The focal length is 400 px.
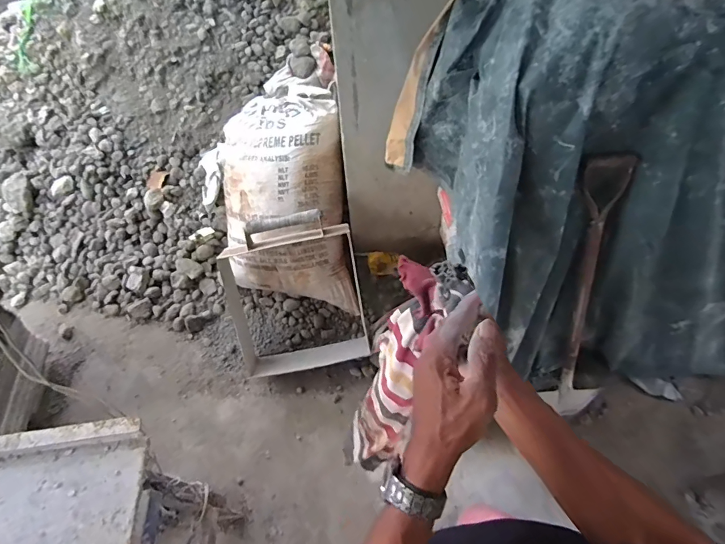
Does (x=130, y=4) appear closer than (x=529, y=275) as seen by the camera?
No

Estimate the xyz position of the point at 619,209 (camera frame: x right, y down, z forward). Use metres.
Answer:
(0.641, -0.157, 1.004)

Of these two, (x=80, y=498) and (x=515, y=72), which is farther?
(x=515, y=72)

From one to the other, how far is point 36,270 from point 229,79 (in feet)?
4.20

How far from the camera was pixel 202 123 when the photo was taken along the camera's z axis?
1864 millimetres

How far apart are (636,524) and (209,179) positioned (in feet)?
6.09

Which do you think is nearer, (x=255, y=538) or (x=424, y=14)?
(x=424, y=14)

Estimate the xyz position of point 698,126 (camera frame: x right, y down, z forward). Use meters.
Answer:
(0.713, -0.309, 0.852)

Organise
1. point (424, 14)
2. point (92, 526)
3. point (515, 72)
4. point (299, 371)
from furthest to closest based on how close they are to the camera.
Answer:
point (299, 371), point (424, 14), point (515, 72), point (92, 526)

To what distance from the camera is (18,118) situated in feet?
6.33

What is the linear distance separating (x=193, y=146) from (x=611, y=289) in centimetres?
180.7

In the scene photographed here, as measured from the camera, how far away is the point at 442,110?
1.16m

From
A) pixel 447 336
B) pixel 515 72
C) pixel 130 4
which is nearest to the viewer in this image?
pixel 447 336

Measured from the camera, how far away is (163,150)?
1893 millimetres

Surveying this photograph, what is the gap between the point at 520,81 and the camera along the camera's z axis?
841 mm

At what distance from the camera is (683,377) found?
4.955 ft

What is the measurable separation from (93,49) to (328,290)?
158.4cm

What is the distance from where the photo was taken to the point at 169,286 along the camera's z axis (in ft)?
5.89

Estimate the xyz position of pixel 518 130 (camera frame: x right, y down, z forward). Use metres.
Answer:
(0.342, -0.310, 0.881)

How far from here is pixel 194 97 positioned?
1835mm

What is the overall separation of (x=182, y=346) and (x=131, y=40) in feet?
4.66

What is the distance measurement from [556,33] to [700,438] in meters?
1.48

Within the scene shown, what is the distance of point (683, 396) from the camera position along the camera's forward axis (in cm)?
149.9
